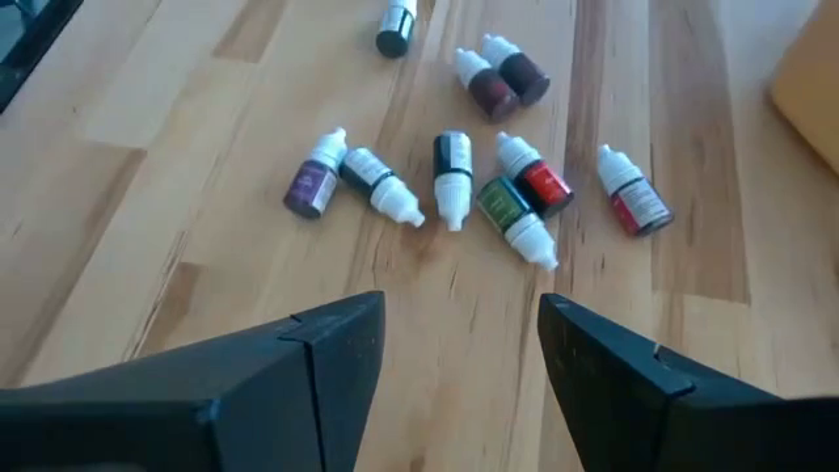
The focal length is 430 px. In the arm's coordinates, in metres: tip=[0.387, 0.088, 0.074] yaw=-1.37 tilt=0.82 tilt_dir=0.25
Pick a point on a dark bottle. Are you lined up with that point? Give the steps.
Dark bottle: at (307, 197)
Spot straight below the gripper: (462, 364)
Gap right in the image ≈ -0.070 m
Gap up in the image ≈ 0.071 m
Image right, in the arm's axes = (cos(yaw), sin(yaw)) = (cos(-1.37), sin(-1.37)) = (0.199, -0.980)
Image up, in the arm's axes = (-sin(yaw), cos(yaw)) = (0.980, 0.199)
Move = gap right × image right + gap up × image up = -0.070 × (0.199, -0.980) + 0.071 × (0.980, 0.199) = (0.056, 0.083) m
Target = tip + move = (0.387, 0.088) + (0.056, 0.083) = (0.443, 0.171) m
Distance to move = √(0.056² + 0.083²) = 0.100 m
Lined up (within 0.02 m)? 0.100 ≥ 0.02, so no
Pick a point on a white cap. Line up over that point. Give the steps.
White cap: at (619, 171)
Spot straight below the gripper: (462, 364)
Gap right in the image ≈ 0.077 m
Gap up in the image ≈ 0.085 m
Image right, in the arm's axes = (cos(yaw), sin(yaw)) = (cos(-1.37), sin(-1.37)) = (0.199, -0.980)
Image up, in the arm's axes = (-sin(yaw), cos(yaw)) = (0.980, 0.199)
Move = gap right × image right + gap up × image up = 0.077 × (0.199, -0.980) + 0.085 × (0.980, 0.199) = (0.099, -0.059) m
Target = tip + move = (0.387, 0.088) + (0.099, -0.059) = (0.486, 0.029) m
Distance to move = √(0.099² + (-0.059)²) = 0.115 m
Lined up already (within 0.02 m)? 0.115 ≥ 0.02, so no
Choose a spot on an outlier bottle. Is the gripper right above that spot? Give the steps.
Outlier bottle: at (369, 176)
Spot straight below the gripper: (462, 364)
Gap right in the image ≈ -0.041 m
Gap up in the image ≈ 0.082 m
Image right, in the arm's axes = (cos(yaw), sin(yaw)) = (cos(-1.37), sin(-1.37)) = (0.199, -0.980)
Image up, in the arm's axes = (-sin(yaw), cos(yaw)) = (0.980, 0.199)
Move = gap right × image right + gap up × image up = -0.041 × (0.199, -0.980) + 0.082 × (0.980, 0.199) = (0.072, 0.056) m
Target = tip + move = (0.387, 0.088) + (0.072, 0.056) = (0.459, 0.144) m
Distance to move = √(0.072² + 0.056²) = 0.091 m
Lined up (within 0.02 m)? 0.091 ≥ 0.02, so no
